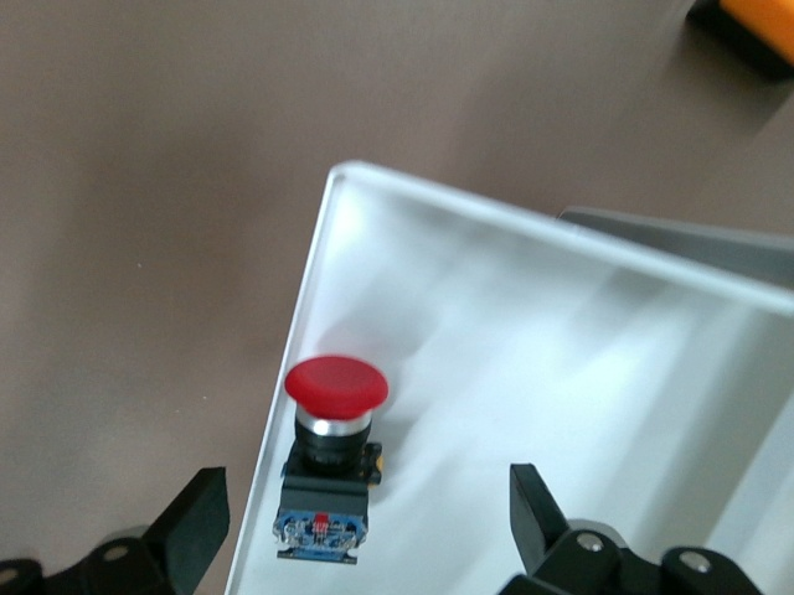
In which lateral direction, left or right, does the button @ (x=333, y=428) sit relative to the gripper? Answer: left
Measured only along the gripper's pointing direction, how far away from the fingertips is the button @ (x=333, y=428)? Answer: 2.5 cm
